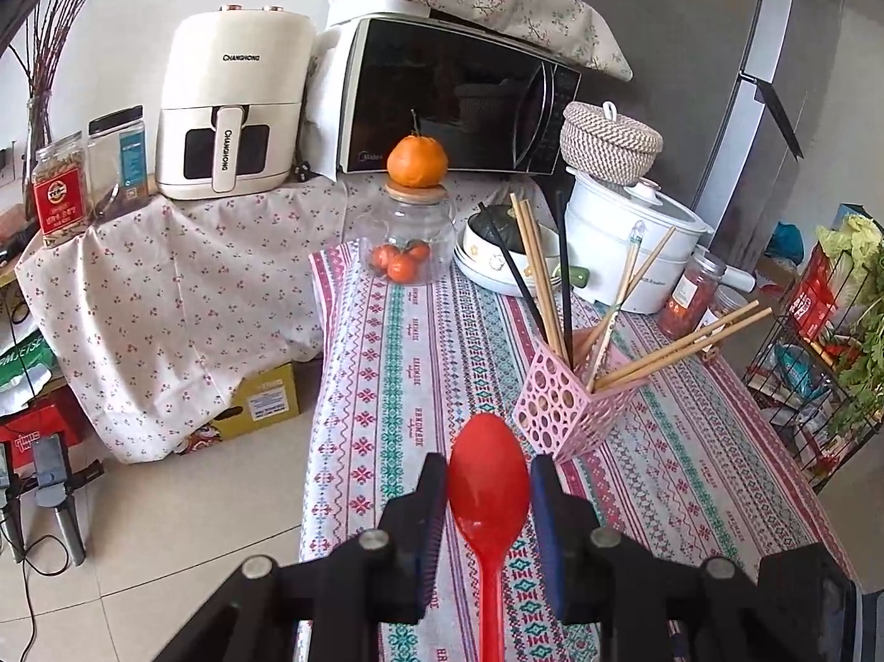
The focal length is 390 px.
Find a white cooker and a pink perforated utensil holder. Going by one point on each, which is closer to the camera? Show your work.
White cooker: pixel (600, 215), depth ≈ 51.1 cm
Pink perforated utensil holder: pixel (565, 420), depth ≈ 31.0 cm
Comparison: 31.0 < 51.1
Closer: pink perforated utensil holder
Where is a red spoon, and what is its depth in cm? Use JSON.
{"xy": [488, 474], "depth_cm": 12.0}
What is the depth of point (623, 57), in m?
0.541
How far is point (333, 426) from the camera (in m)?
0.321
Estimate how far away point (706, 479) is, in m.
0.369
